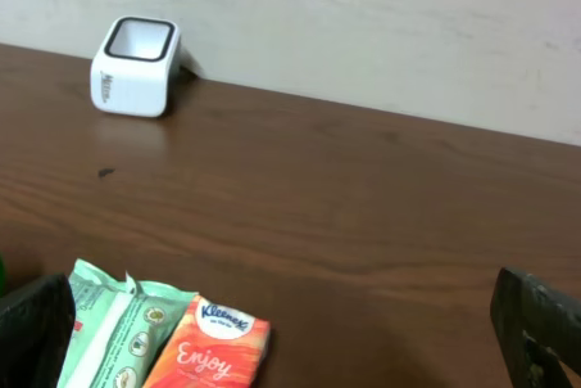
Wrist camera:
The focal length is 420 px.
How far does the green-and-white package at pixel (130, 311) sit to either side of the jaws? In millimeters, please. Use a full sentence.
The lateral move that lines the hand up with the green-and-white package at pixel (130, 311) is 83 mm to the left.

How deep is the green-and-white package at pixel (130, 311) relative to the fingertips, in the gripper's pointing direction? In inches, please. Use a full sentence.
Along where the gripper points, the separation between its tips and the green-and-white package at pixel (130, 311) is 4.1 in.

